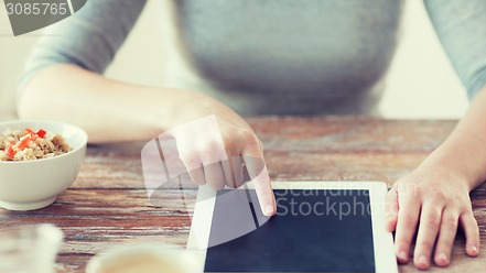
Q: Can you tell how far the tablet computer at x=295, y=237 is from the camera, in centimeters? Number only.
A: 121
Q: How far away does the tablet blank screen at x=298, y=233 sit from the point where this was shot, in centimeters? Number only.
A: 122
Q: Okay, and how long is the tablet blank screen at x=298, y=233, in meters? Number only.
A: 0.18
